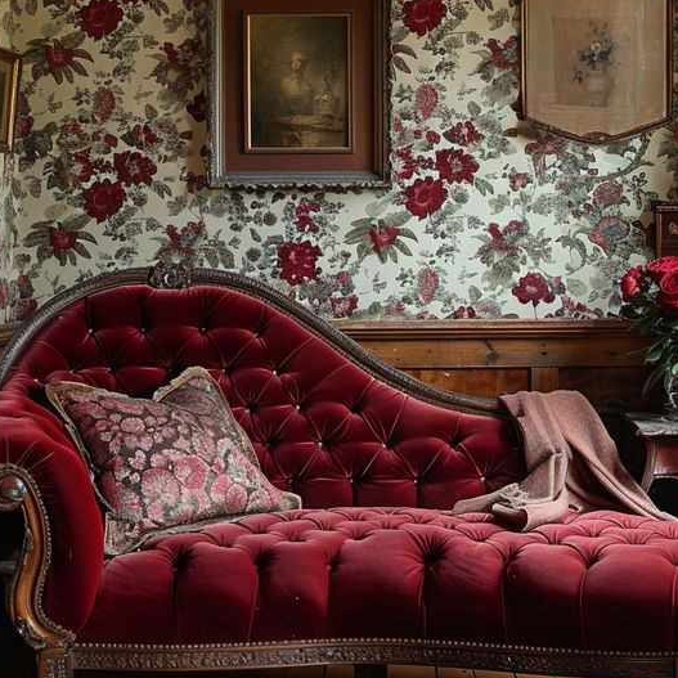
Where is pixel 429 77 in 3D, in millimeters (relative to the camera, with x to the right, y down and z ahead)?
(300, -867, 4074)

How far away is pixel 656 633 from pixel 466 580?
46cm

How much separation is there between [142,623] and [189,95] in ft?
6.25

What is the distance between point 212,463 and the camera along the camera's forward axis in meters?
3.36

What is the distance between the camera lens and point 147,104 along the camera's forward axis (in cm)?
411

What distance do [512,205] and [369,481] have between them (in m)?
1.08

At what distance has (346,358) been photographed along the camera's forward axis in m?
3.81

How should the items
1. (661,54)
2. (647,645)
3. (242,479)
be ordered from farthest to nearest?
(661,54) → (242,479) → (647,645)

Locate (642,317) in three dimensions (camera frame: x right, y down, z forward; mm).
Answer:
(954, -69, 3806)

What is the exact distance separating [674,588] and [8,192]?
2.51m

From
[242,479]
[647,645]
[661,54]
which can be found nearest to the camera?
[647,645]

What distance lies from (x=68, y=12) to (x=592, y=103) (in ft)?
5.78

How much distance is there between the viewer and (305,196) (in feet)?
13.4

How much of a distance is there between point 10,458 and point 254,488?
79 centimetres

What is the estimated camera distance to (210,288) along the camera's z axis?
3.82 meters

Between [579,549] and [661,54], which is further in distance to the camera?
[661,54]

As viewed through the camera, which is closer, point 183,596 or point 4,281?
point 183,596

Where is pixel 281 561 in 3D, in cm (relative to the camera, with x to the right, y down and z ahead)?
(-14, 54, 295)

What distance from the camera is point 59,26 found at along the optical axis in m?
4.11

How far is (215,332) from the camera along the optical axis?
12.4 feet

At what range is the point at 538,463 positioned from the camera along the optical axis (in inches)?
141

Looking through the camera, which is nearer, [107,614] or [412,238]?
[107,614]

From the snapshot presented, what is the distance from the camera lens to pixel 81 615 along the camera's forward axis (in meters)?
2.90
